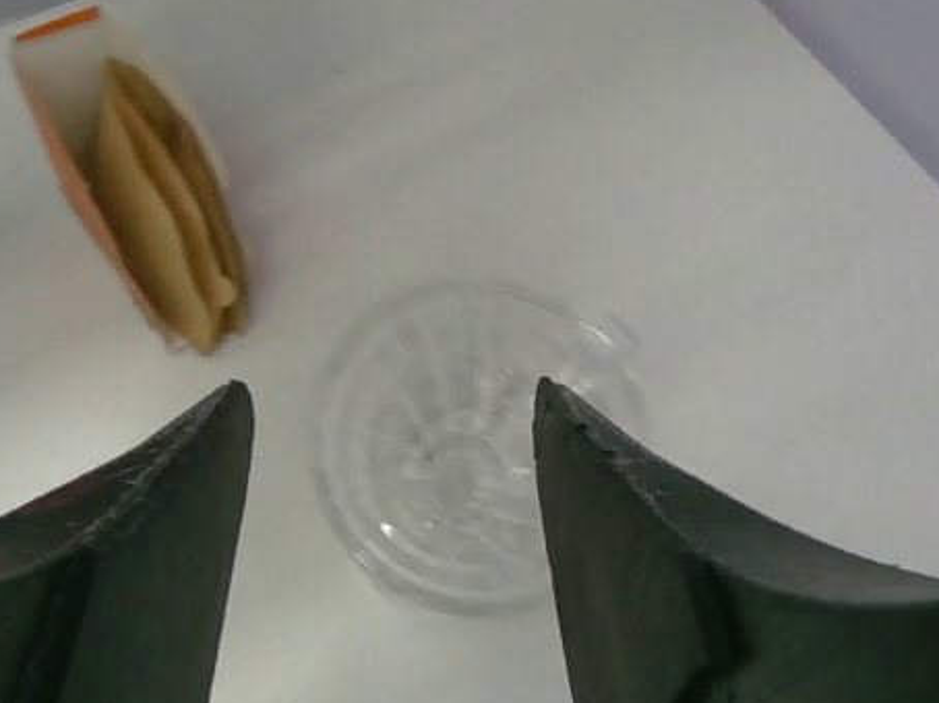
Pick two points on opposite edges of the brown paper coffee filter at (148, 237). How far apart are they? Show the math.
Physical size ≈ 13.8 cm
Edges: (97, 128), (201, 351)
Apparent size = √((201 − 97)² + (351 − 128)²) = 246 px
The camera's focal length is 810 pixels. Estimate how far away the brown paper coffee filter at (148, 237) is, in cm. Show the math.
Distance from the camera = focal length × physical size / apparent size = 810 × 13.8 / 246 = 45.4 cm
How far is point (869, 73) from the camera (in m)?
0.568
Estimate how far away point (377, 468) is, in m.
0.450
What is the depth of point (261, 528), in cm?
43.4
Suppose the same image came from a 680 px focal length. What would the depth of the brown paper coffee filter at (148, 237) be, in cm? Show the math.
Distance from the camera = focal length × physical size / apparent size = 680 × 13.8 / 246 = 38.1 cm
